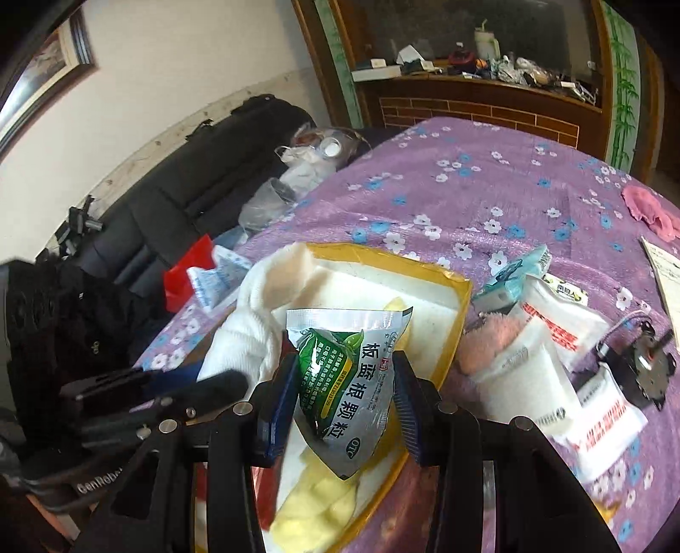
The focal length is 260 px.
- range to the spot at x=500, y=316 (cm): 17
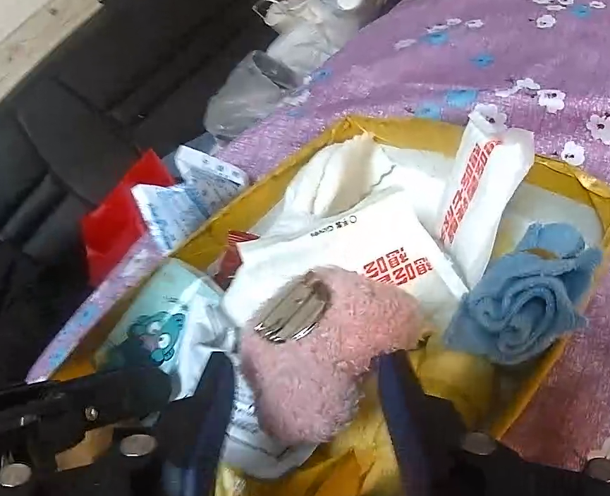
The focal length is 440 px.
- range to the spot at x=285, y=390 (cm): 12
